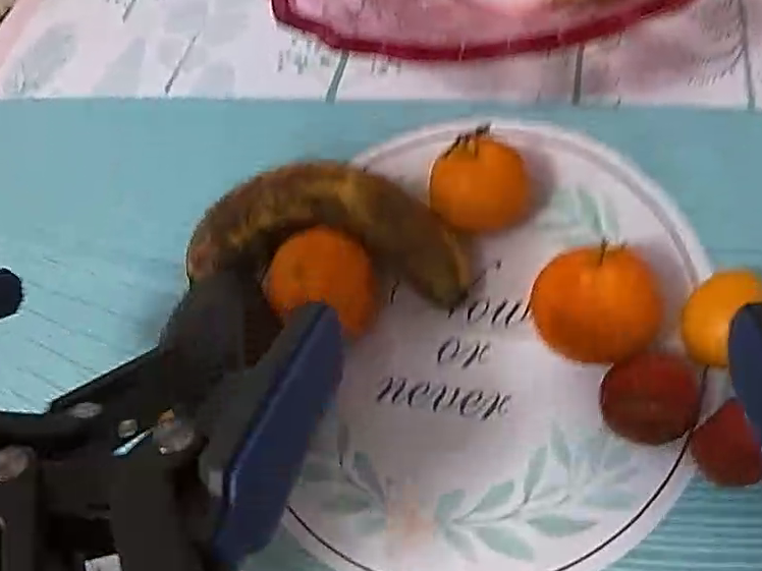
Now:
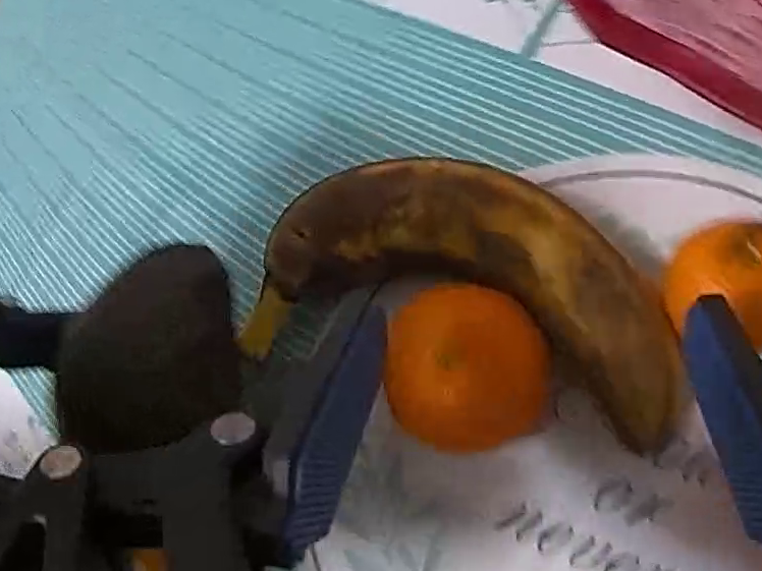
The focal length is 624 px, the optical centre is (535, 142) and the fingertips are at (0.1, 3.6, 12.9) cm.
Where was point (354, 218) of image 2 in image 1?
[233, 217]
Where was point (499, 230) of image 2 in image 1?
[321, 194]
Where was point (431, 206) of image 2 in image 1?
[277, 194]
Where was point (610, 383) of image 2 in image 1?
[416, 268]
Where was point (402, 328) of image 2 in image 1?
[272, 271]
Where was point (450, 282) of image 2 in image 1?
[301, 235]
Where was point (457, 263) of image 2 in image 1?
[304, 223]
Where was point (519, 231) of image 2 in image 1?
[332, 190]
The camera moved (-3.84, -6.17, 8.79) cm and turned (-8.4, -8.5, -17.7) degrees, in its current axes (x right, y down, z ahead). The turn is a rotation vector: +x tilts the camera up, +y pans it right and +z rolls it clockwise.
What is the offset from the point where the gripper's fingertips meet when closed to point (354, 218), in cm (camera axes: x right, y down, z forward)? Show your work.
Same point in image 1: (233, 217)
Lens distortion: large, but it has little effect on this depth
With the camera's turn undone = (233, 217) rotated by (8.4, 8.5, 17.7) degrees = (344, 48)
Parallax in y = 48 − 218 = -170 px
Pixels from centre = 48 − 142 = -94 px
Depth = (focal length × move down − pixels from centre × move ahead) ÷ parallax = (624 × (-6.17) − (-94) × 8.79) ÷ (-170) = (-3850.08 − (-826.26)) ÷ (-170) = -3023.82 ÷ (-170) = 17.8 cm
Right of the camera ≈ -5.4 cm
Down from the camera ≈ 2.2 cm
From the fingertips = (right, down, depth) − fingertips = (-5.4, 2.2, 17.8) − (0.1, 3.6, 12.9) = (-5.5, -1.4, 4.9) cm
Between the fingers? no
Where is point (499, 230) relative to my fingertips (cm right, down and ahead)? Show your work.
Same point in image 1: (321, 194)
Lens distortion: small
With the camera's turn undone = (321, 194) rotated by (8.4, 8.5, 17.7) degrees = (426, 52)
Parallax in y = 52 − 230 = -178 px
Pixels from centre = 52 − 142 = -90 px
Depth = (focal length × move down − pixels from centre × move ahead) ÷ parallax = (624 × (-6.17) − (-90) × 8.79) ÷ (-178) = (-3850.08 − (-791.1)) ÷ (-178) = -3058.98 ÷ (-178) = 17.2 cm
Right of the camera = (x − centre x) × depth ÷ focal length = (499 − 535) × 17.2 ÷ 624 = -1.0 cm
Down from the camera = (y − centre y) × depth ÷ focal length = (230 − 142) × 17.2 ÷ 624 = 2.4 cm
From the fingertips = (right, down, depth) − fingertips = (-1.0, 2.4, 17.2) − (0.1, 3.6, 12.9) = (-1.1, -1.2, 4.3) cm
Between the fingers? no
